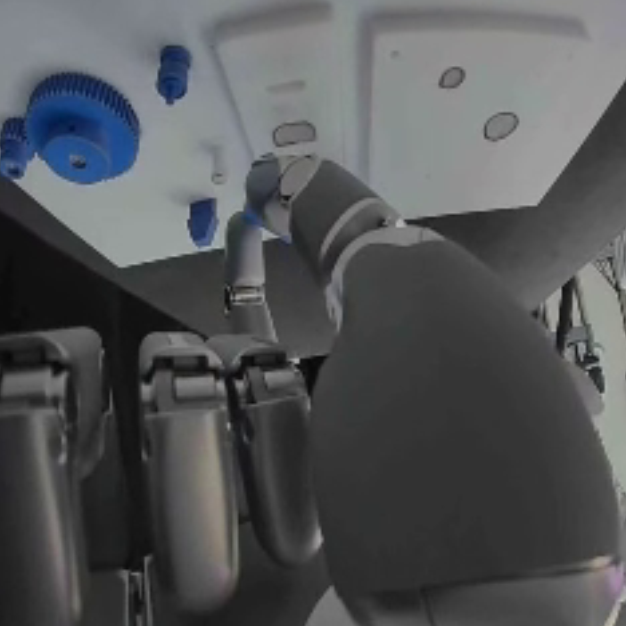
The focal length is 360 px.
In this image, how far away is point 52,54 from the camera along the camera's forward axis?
0.116 m

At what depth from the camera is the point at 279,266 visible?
33.6cm

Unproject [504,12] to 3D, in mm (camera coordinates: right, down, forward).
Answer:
(82, -104, 120)

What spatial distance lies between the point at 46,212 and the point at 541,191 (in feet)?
1.244

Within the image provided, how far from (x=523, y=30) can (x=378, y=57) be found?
0.227 feet

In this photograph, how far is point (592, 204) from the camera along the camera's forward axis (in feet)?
0.951

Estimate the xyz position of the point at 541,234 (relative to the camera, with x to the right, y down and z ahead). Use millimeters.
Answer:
(247, -67, 339)

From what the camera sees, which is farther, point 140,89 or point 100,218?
point 100,218

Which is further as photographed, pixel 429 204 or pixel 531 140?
pixel 429 204

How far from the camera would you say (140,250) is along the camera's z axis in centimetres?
26.9

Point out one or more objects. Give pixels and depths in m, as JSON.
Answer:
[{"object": "blue gear", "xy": [86, 132], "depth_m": 0.141}]

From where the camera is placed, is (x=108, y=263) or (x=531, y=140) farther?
(x=108, y=263)

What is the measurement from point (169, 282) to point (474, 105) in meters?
0.292

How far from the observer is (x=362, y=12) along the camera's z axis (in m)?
0.127

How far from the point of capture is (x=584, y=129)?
189 mm

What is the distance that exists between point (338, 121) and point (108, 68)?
116mm

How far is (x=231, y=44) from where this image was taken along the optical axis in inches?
5.26

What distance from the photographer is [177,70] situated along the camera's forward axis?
0.131 metres
